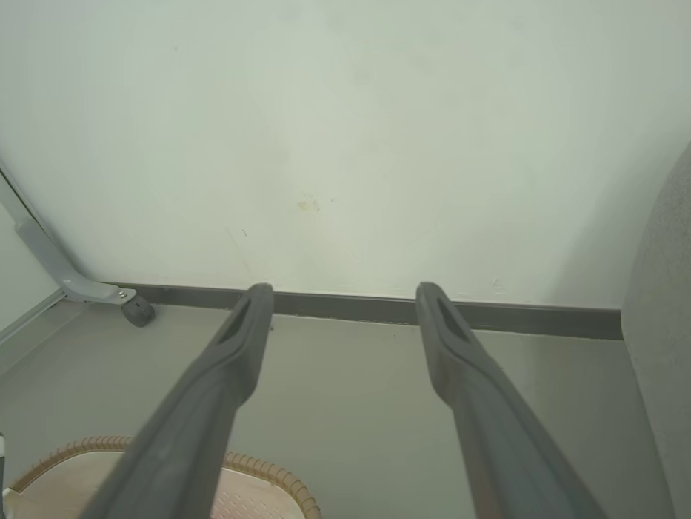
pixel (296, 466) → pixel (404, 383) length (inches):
6.5
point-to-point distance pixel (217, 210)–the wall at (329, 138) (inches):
9.2
